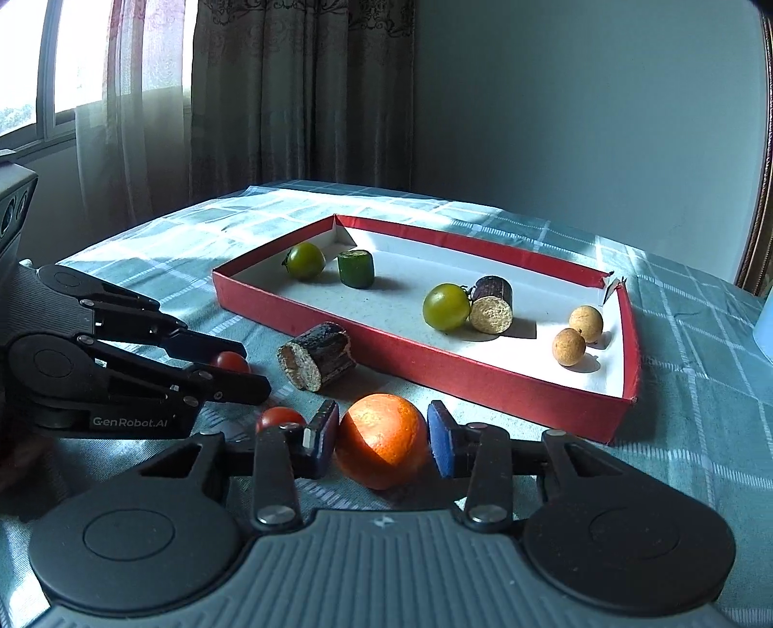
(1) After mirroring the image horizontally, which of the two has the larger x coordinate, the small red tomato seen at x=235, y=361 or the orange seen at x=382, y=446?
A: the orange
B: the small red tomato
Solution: B
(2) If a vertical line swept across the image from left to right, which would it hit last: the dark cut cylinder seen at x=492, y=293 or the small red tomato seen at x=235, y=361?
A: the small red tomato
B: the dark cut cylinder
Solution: B
